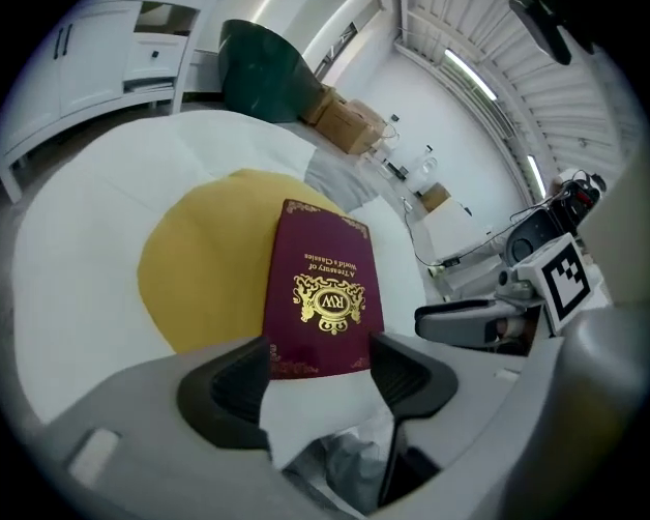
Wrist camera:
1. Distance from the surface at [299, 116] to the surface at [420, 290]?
The Euclidean distance from the surface at [420, 290] to the surface at [299, 116] measures 2.17 m.
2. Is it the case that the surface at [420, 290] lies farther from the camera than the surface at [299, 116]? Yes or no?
no
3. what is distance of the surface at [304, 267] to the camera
The camera's distance to the surface at [304, 267] comes out to 0.16 m.
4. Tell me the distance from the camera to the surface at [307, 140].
The camera's distance to the surface at [307, 140] comes out to 1.24 m.
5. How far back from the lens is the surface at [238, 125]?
The image puts the surface at [238, 125] at a depth of 0.34 m.
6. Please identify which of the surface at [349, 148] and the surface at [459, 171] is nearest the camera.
Of the surface at [349, 148] and the surface at [459, 171], the lower depth value goes to the surface at [349, 148].
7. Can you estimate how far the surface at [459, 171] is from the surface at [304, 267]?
distance from the surface at [304, 267] to the surface at [459, 171] is roughly 4.75 m
